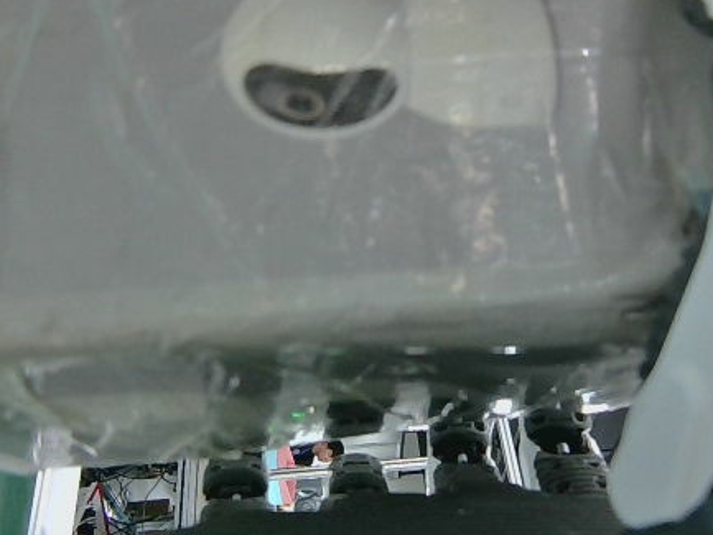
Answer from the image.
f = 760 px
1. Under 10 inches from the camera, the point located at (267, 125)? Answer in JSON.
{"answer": true}
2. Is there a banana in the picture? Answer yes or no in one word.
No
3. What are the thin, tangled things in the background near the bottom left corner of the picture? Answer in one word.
Wires
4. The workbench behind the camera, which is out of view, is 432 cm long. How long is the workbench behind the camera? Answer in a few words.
432 cm long
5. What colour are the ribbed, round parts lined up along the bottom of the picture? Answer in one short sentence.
The ribbed, round parts are black.
